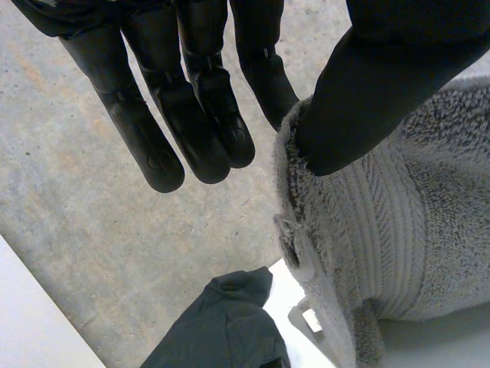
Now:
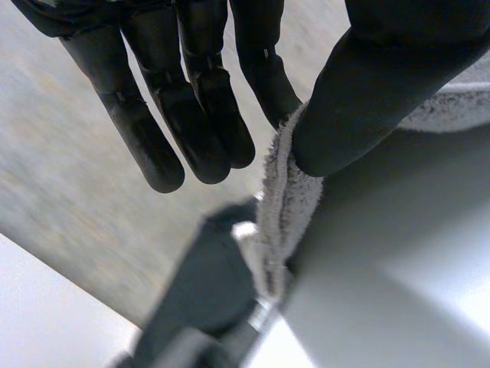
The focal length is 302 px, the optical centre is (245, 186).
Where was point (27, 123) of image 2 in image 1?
[69, 155]
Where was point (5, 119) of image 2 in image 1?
[52, 149]
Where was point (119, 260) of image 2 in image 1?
[118, 303]
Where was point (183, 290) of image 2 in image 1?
[173, 355]
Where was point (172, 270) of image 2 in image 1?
[168, 326]
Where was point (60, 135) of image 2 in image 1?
[95, 171]
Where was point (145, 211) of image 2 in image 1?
[155, 259]
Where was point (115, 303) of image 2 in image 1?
[101, 349]
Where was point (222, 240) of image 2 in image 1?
[224, 308]
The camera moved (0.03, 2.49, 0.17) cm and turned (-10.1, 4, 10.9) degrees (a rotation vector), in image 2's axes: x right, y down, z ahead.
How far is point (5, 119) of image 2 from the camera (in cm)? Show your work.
Same point in image 1: (52, 149)
Lens distortion: small
Corrected for the turn = (52, 149) rotated by (10.1, -4, -10.9) degrees = (6, 133)
Disparity in y = 133 − 119 = 14 px
Pixels from centre = 133 − 186 = -53 px
Depth = (focal length × move down − pixels from centre × move ahead) / disparity = (302 × 2.49 − (-53) × 0.17) / 14 = (751.98 − (-9.01)) / 14 = 760.99 / 14 = 54.4 cm
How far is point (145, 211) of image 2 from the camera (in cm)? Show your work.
Same point in image 1: (155, 259)
Lens distortion: small
Corrected for the turn = (155, 259) rotated by (10.1, -4, -10.9) degrees = (145, 223)
Disparity in y = 223 − 211 = 12 px
Pixels from centre = 223 − 186 = 37 px
Depth = (focal length × move down − pixels from centre × move ahead) / disparity = (302 × 2.49 − 37 × 0.17) / 12 = (751.98 − 6.29) / 12 = 745.69 / 12 = 62.1 cm
